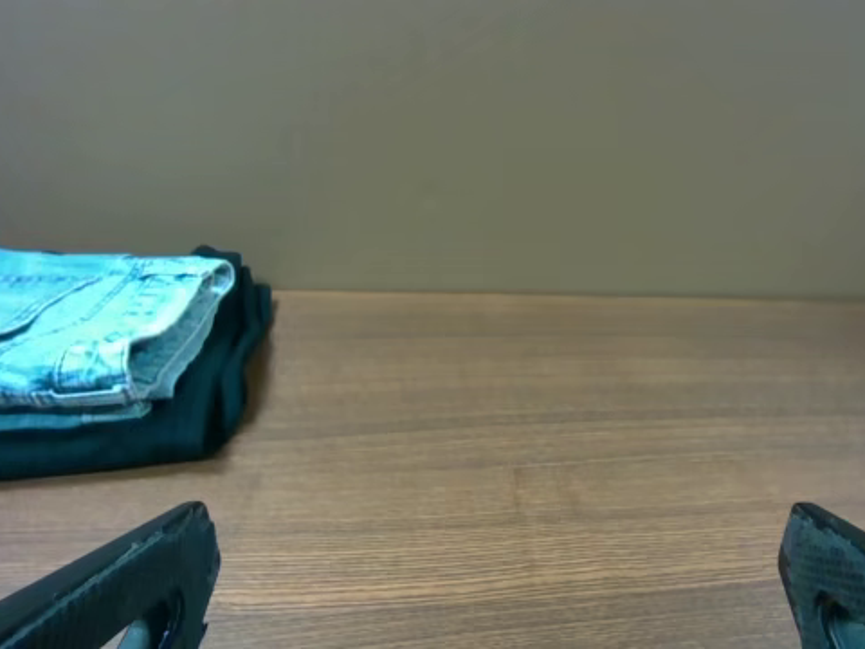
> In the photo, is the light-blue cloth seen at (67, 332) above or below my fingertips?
above
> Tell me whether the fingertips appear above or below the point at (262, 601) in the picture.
above
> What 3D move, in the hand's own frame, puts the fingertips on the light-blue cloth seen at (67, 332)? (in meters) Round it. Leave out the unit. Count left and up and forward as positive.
(0.28, -0.10, 0.26)
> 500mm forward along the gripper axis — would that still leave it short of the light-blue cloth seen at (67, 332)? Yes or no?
no
